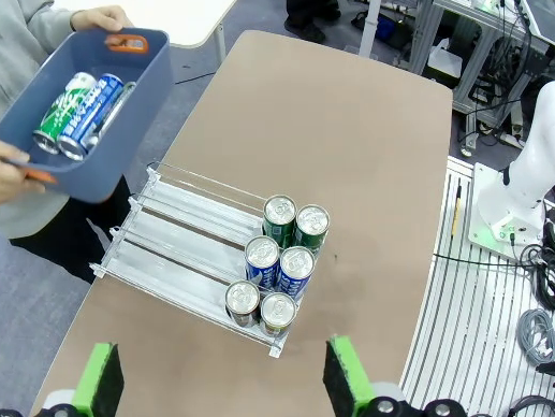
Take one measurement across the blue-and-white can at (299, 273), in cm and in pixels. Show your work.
Physical size ~ 4.8 cm
Opposite edges: (280, 272), (312, 274)
Size in the image = sqrt((312 - 280)**2 + (274 - 272)**2) = 32 px
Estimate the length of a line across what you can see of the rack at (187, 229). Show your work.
Physical size ~ 26.0 cm
Opposite edges: (186, 309), (241, 190)
Size in the image = sqrt((241 - 186)**2 + (309 - 190)**2) = 131 px
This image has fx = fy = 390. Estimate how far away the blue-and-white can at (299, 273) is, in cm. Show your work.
Distance = focal length * physical size / size in the image = 390 * 4.8 / 32 = 58.5 cm
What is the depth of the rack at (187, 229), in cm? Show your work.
Distance = focal length * physical size / size in the image = 390 * 26.0 / 131 = 77.4 cm
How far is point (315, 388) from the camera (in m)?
0.61
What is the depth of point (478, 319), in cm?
74.2
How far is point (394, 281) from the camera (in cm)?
67.3
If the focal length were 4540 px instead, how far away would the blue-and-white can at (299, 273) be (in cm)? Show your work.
Distance = focal length * physical size / size in the image = 4540 * 4.8 / 32 = 681.0 cm
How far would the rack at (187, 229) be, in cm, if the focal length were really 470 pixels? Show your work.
Distance = focal length * physical size / size in the image = 470 * 26.0 / 131 = 93.3 cm
